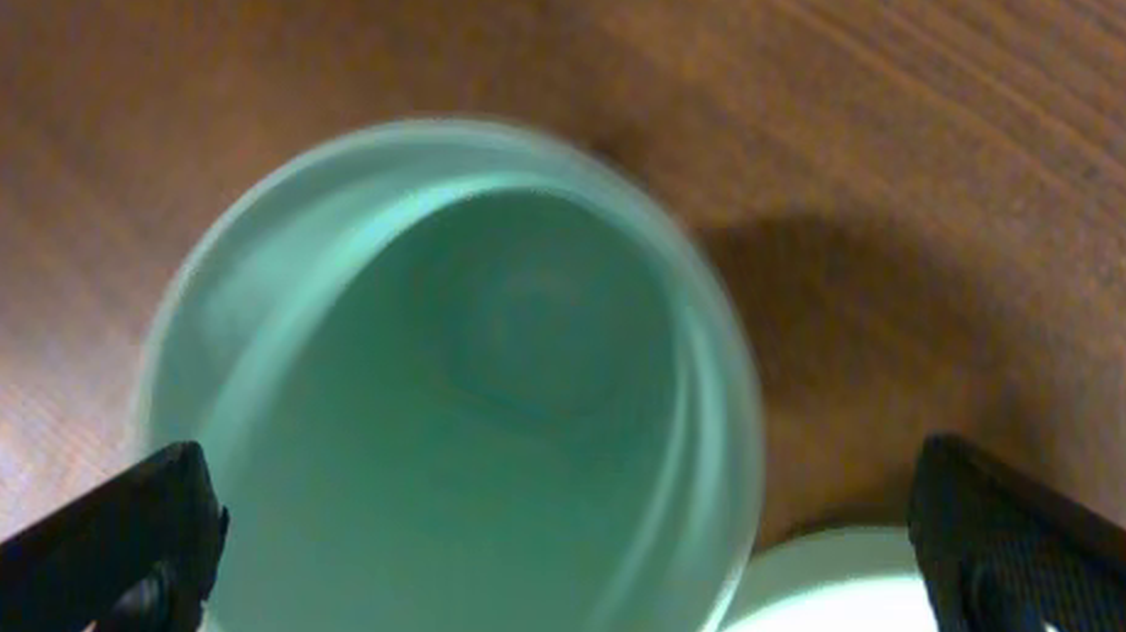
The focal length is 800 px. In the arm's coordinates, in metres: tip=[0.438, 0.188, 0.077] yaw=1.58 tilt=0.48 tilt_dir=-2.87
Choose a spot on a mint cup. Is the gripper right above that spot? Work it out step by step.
Mint cup: pixel (454, 373)
Where the gripper would land: (618, 357)
Error right in the image ≈ -0.036 m
Error up in the image ≈ -0.004 m
Image right, in the arm's axes = (cos(yaw), sin(yaw)) = (cos(1.58), sin(1.58)) = (-0.009, 1.000)
Image up, in the arm's axes = (-sin(yaw), cos(yaw)) = (-1.000, -0.009)
Move = error right × image right + error up × image up = -0.036 × (-0.009, 1.000) + (-0.004) × (-1.000, -0.009) = (0.004, -0.036) m
New position = tip + move = (0.438, 0.188) + (0.004, -0.036) = (0.442, 0.152) m
Length of the move = √(0.004² + (-0.036)²) = 0.036 m
Lined up (within 0.02 m)? 0.036 ≥ 0.02, so no
